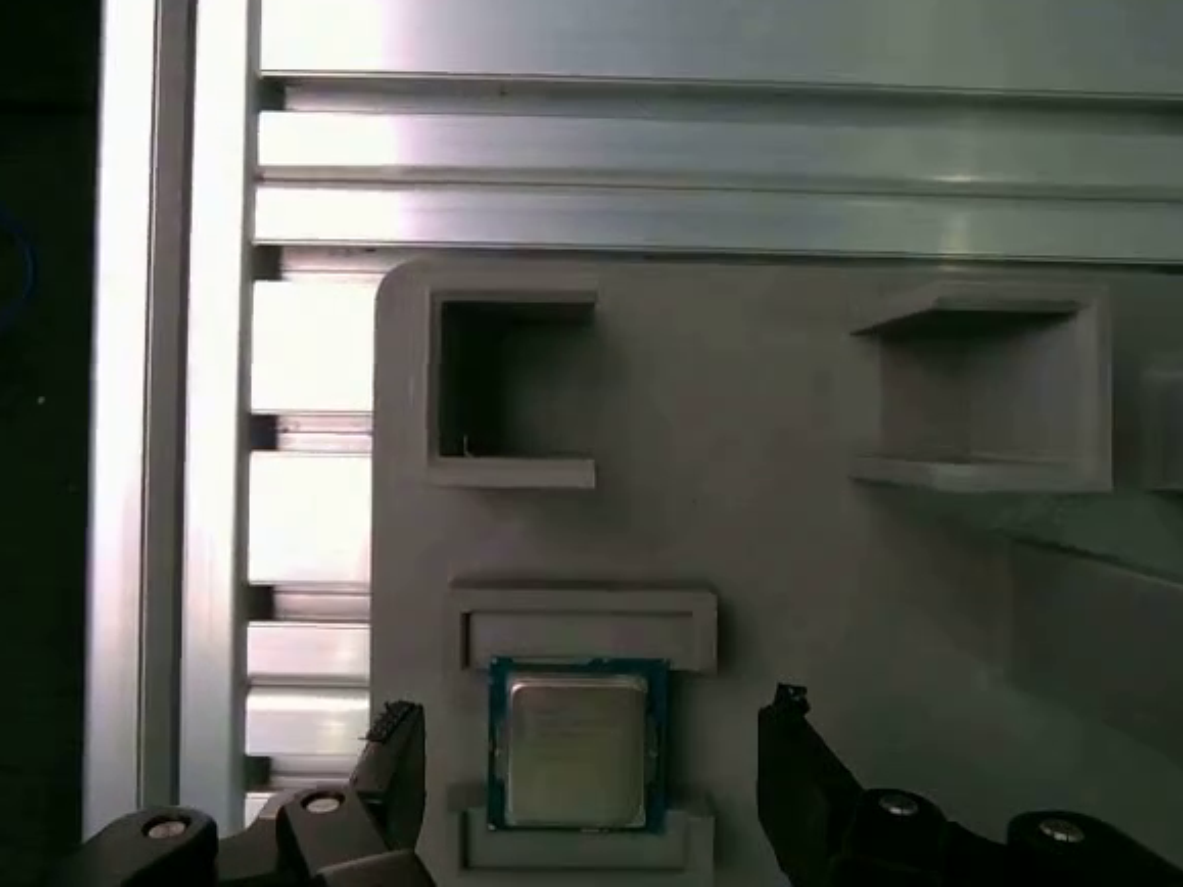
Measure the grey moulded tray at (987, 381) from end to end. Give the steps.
Real size ≈ 4.8 cm
Endpoints: (867, 386), (1110, 386)
Size in pixels = 1110 - 867 = 243 px
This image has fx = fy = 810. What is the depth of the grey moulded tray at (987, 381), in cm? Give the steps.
Distance from the camera = focal length · real size / size in pixels = 810 · 4.8 / 243 = 16.0 cm
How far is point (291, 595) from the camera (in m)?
0.192
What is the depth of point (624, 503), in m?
0.184
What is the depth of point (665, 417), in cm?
18.4
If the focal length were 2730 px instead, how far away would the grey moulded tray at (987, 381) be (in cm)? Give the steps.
Distance from the camera = focal length · real size / size in pixels = 2730 · 4.8 / 243 = 53.9 cm
